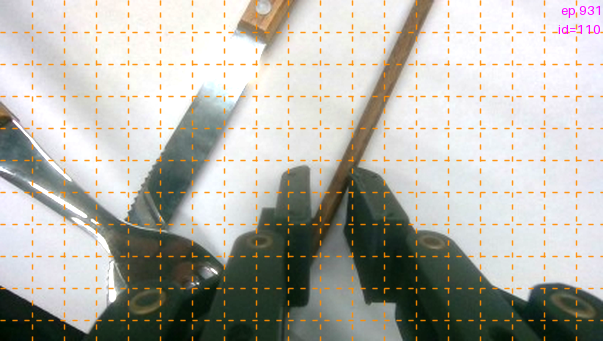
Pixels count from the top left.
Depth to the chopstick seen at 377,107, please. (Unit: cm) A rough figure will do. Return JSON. {"estimate_cm": 12}
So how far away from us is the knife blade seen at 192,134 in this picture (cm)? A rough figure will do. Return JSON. {"estimate_cm": 11}
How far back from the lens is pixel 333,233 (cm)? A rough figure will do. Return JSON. {"estimate_cm": 10}
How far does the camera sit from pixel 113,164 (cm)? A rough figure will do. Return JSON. {"estimate_cm": 11}
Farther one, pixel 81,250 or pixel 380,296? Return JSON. {"estimate": "pixel 81,250"}
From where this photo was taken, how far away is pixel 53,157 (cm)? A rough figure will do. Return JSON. {"estimate_cm": 11}
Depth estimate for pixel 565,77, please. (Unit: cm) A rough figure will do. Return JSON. {"estimate_cm": 13}
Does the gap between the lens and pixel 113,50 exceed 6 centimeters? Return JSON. {"estimate": true}
